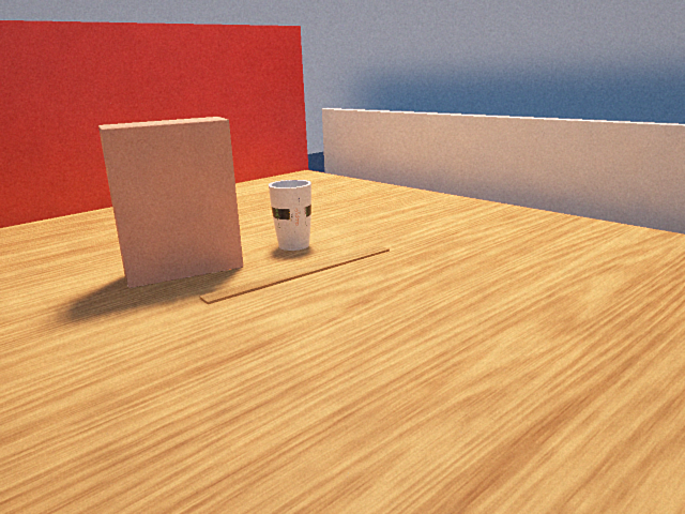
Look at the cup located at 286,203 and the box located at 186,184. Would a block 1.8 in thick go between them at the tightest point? Yes.
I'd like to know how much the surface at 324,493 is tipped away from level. 0°.
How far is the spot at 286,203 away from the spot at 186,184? 6.1 in.
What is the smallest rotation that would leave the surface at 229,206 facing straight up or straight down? 90°.
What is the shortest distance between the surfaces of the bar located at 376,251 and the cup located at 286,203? 2.9 in.
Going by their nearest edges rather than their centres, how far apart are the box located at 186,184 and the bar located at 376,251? 2.5 in.
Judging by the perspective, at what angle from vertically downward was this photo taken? 71°.
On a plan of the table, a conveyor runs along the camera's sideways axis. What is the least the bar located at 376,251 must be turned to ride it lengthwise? 37°.
